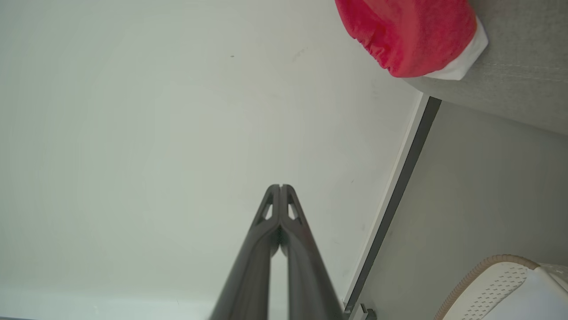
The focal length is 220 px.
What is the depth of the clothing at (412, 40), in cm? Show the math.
Real size: about 11.7 cm
Opposite edges: (357, 40), (487, 40)
Size in the image = 487 - 357 = 130 px
Distance = focal length * real size / size in the image = 220 * 11.7 / 130 = 19.8 cm
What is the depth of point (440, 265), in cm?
58.6
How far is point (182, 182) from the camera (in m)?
0.69
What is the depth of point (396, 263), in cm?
77.7
